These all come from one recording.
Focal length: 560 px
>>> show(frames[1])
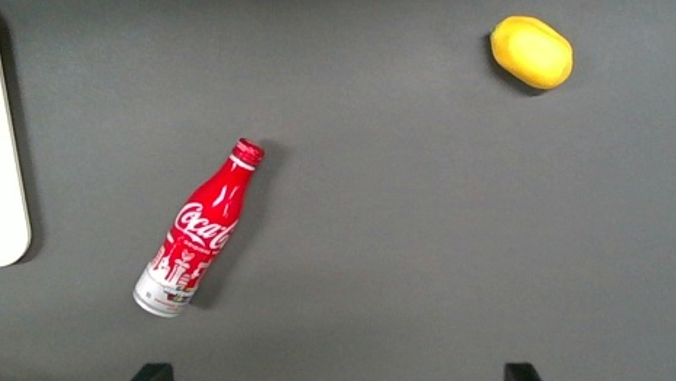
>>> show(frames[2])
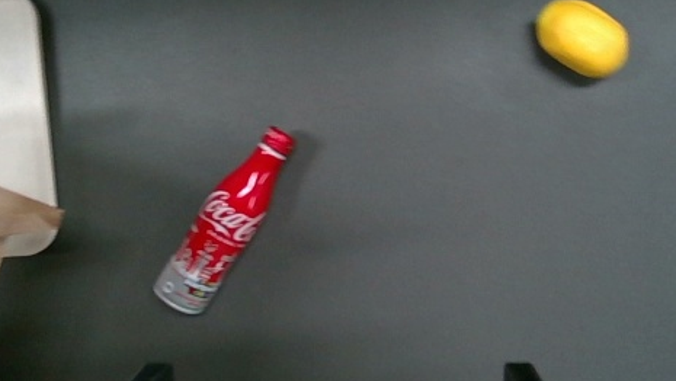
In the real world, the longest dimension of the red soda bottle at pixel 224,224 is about 195mm.
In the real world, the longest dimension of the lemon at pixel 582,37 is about 88mm.
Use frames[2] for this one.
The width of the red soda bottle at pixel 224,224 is 53mm.
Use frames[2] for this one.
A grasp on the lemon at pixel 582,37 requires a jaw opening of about 57mm.
